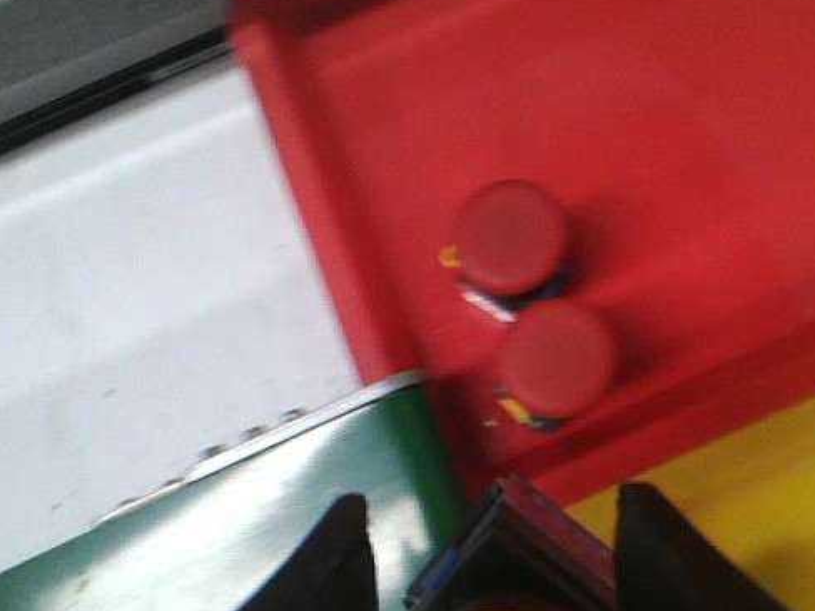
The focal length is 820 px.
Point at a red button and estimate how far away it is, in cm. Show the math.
Location: (556, 353)
Endpoints: (520, 403), (595, 314)
Size in pixels = √((595 − 520)² + (403 − 314)²) = 116 px
Real size ≈ 3.7 cm
Distance = focal length × real size / size in pixels = 820 × 3.7 / 116 = 26.2 cm
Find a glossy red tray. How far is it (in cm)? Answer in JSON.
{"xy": [777, 139], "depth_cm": 34.0}
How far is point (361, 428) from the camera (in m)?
0.263
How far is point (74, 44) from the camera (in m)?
0.306
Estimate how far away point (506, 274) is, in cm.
26.4
